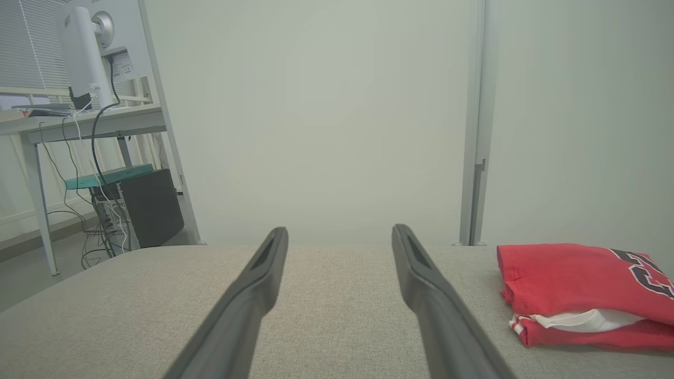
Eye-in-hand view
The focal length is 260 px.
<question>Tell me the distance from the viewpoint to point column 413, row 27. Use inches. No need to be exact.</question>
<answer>About 27 in from the camera.</answer>
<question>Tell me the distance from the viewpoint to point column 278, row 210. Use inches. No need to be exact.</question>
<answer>About 35 in from the camera.</answer>
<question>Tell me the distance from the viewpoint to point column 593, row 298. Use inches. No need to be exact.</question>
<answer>About 11 in from the camera.</answer>
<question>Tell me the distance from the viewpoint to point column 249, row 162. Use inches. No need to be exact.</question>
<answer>About 34 in from the camera.</answer>
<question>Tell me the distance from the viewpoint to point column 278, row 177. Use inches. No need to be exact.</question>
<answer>About 34 in from the camera.</answer>
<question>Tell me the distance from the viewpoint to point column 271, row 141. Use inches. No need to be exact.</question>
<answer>About 33 in from the camera.</answer>
